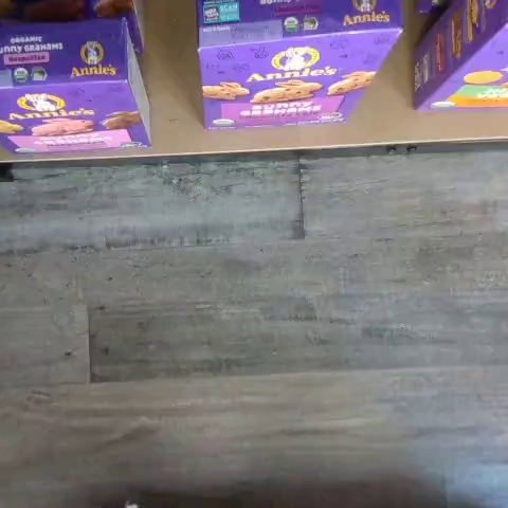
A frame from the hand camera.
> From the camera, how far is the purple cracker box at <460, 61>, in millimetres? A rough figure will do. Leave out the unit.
507
